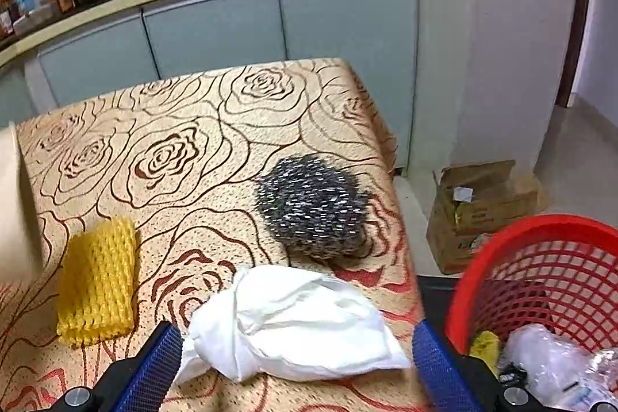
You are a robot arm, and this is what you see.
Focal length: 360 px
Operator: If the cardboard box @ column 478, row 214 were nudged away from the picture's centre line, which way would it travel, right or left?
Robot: Right
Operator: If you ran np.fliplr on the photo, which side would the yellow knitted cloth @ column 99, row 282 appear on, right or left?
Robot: Right
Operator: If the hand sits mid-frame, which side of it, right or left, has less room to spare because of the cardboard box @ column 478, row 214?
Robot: Right
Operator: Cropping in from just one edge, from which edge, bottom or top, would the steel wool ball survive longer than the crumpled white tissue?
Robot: Bottom
